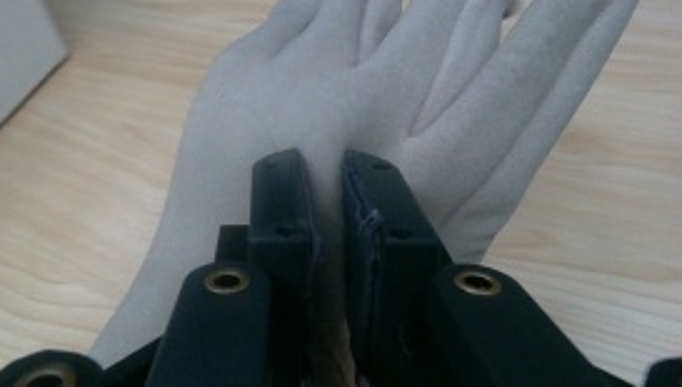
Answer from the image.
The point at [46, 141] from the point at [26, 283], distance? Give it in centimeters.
Best guess: 9.2cm.
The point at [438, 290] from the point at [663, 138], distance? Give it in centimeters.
Best guess: 25.3cm.
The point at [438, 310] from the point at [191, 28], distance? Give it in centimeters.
Best guess: 32.3cm.
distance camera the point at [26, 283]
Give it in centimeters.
23.6cm.
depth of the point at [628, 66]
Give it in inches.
Approximately 12.3in.
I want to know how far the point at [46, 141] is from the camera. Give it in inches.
Roughly 11.4in from the viewpoint.
